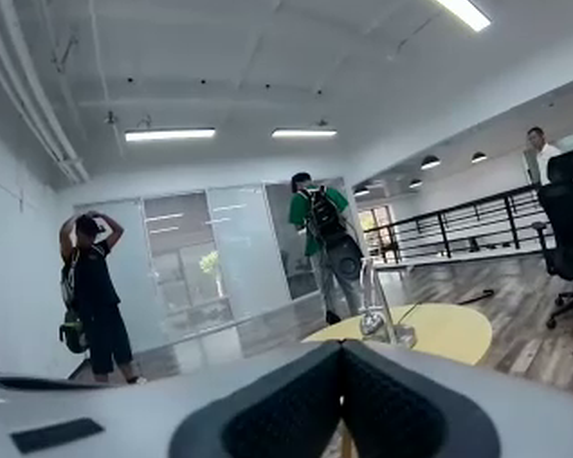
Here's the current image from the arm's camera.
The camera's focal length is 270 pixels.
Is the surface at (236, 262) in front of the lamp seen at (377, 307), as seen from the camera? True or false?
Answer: false
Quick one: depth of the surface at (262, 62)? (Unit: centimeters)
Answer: 370.4 cm
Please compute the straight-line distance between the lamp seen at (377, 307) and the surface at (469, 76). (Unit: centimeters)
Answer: 432.8 cm
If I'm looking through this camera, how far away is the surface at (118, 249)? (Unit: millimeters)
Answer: 4145 mm
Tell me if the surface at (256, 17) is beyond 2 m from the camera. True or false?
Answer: true
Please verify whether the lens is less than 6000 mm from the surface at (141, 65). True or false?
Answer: true
